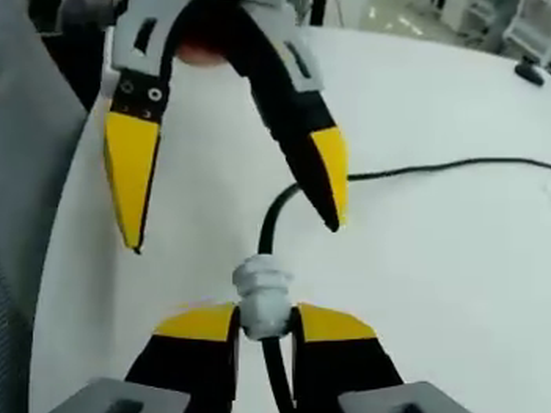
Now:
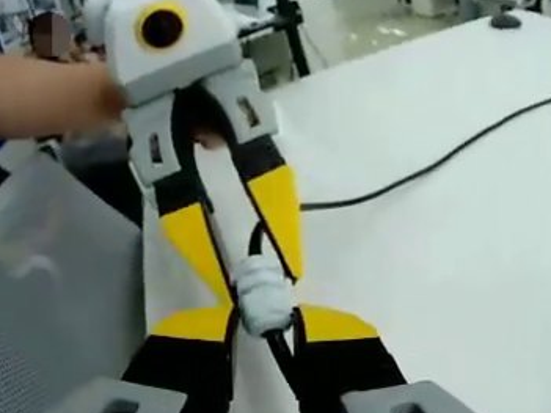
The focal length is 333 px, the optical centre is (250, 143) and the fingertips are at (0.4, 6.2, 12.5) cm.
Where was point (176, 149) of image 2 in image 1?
[165, 48]
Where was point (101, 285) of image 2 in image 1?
[29, 160]
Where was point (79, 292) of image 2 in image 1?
[6, 161]
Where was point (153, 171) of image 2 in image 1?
[128, 57]
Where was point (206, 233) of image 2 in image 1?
[149, 164]
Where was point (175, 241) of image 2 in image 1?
[108, 147]
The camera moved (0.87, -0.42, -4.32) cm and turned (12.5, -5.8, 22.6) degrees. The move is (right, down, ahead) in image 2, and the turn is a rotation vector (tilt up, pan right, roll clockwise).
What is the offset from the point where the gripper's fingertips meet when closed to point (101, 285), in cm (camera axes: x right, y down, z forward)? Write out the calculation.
Match in image 1: (29, 160)
Lens distortion: too large to triangulate
Estimated depth ≈ 29.0 cm
Right of the camera ≈ -15.0 cm
Down from the camera ≈ 14.2 cm
Offset = (right, down, depth) − fingertips = (-15.0, 14.2, 29.0) − (0.4, 6.2, 12.5) = (-15.4, 8.0, 16.5) cm
Between the fingers? no
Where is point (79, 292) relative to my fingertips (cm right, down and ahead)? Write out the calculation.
Match in image 1: (6, 161)
Lens distortion: too large to triangulate
Estimated depth ≈ 25.9 cm
Right of the camera ≈ -15.9 cm
Down from the camera ≈ 13.9 cm
Offset = (right, down, depth) − fingertips = (-15.9, 13.9, 25.9) − (0.4, 6.2, 12.5) = (-16.3, 7.7, 13.4) cm
Between the fingers? no
